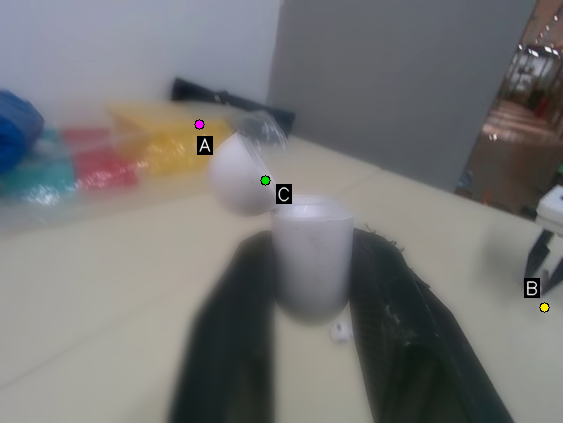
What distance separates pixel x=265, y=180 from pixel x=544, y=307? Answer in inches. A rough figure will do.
Approximately 17 in.
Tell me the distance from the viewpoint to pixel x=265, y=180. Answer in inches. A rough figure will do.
Approximately 3 in.
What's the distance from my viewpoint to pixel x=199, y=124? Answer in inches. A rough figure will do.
Approximately 19 in.
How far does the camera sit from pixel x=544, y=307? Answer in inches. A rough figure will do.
Approximately 15 in.
